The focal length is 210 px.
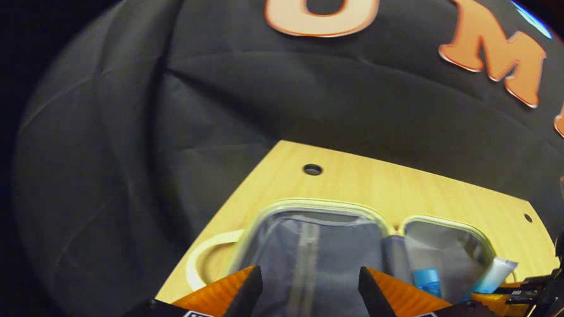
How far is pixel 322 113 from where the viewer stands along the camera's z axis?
56.1cm

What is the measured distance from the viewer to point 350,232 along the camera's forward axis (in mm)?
287

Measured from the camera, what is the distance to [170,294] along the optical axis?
19.9 centimetres

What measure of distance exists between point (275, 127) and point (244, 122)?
0.11 m

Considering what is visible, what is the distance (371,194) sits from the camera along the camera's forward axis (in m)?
0.46

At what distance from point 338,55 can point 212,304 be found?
1.836 ft

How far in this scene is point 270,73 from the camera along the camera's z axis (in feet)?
1.74

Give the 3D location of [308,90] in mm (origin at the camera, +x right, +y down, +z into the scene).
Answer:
(68, -216, 530)

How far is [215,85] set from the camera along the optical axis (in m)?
0.60

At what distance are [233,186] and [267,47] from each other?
1.953 ft

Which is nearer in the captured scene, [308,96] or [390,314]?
[390,314]

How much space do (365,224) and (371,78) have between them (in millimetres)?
404

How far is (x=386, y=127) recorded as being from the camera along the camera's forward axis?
515 mm

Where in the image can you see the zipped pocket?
(307, 276)

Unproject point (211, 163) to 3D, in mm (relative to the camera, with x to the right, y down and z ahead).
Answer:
(-280, 18, 777)

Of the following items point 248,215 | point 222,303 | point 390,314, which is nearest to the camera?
point 390,314

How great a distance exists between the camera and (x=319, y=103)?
0.54 meters

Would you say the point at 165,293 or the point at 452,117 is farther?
the point at 452,117
